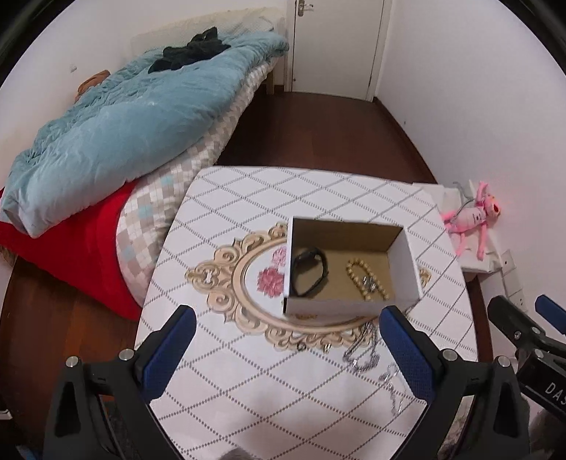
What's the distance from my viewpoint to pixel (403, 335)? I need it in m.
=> 0.081 m
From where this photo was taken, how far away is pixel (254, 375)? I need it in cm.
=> 24.5 cm
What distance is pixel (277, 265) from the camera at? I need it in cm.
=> 34.5 cm
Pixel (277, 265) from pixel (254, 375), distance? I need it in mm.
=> 167 mm
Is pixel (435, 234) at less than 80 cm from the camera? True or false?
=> true
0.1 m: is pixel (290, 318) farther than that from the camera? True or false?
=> true
